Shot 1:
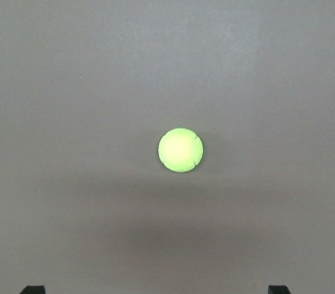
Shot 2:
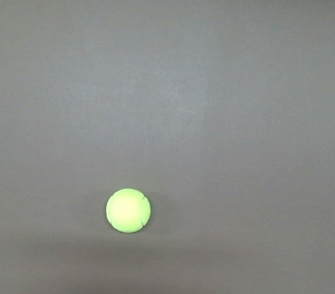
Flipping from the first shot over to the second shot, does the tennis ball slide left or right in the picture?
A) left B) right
A
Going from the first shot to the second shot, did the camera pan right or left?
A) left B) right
B
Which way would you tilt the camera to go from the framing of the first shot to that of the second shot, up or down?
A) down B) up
B
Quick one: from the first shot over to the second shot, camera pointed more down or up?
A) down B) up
B
